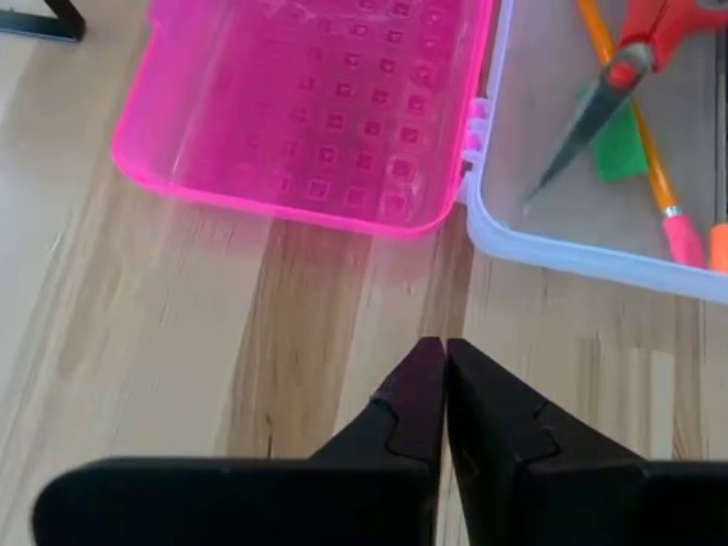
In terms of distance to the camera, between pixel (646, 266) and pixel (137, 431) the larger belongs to pixel (137, 431).
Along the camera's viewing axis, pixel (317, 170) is 22.0 cm out.
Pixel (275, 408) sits 19.5 cm from the camera.
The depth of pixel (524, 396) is 7.4 cm.
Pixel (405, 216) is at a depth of 21.1 cm.
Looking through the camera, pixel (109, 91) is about 24.1 cm away.
